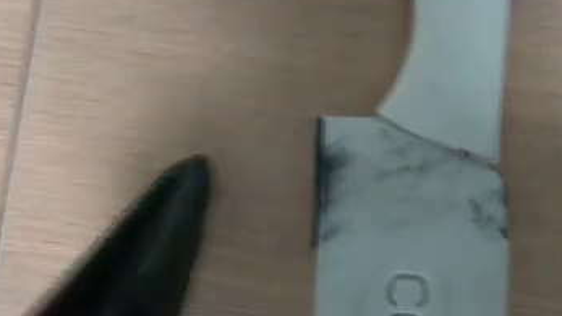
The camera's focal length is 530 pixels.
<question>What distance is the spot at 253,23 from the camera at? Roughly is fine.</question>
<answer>13 cm.</answer>
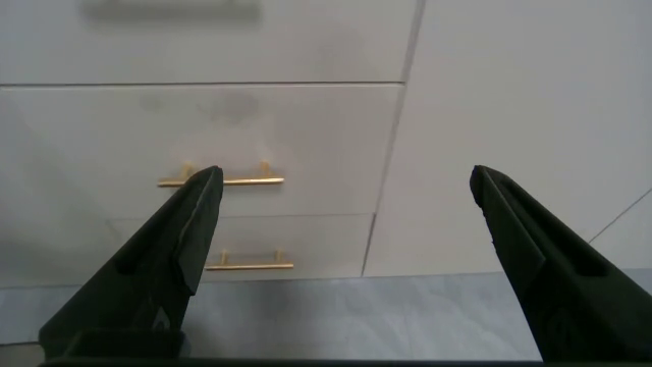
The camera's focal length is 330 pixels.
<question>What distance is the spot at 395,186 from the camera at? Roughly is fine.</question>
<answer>50 cm.</answer>
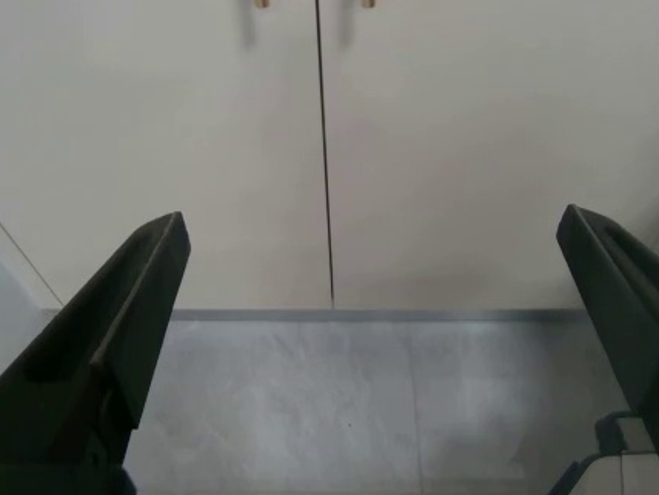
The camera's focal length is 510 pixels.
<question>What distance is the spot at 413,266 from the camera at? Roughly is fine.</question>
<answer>68 cm.</answer>
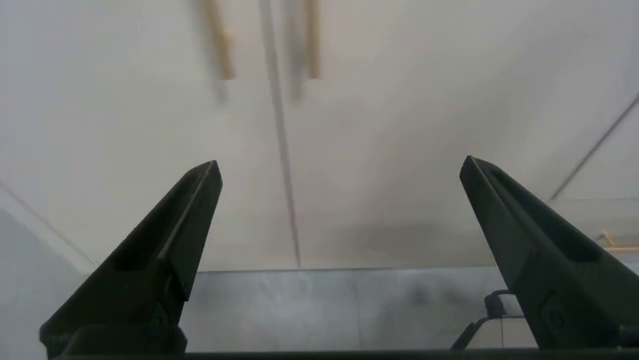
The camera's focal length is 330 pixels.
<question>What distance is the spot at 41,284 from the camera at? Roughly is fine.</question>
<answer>57 cm.</answer>
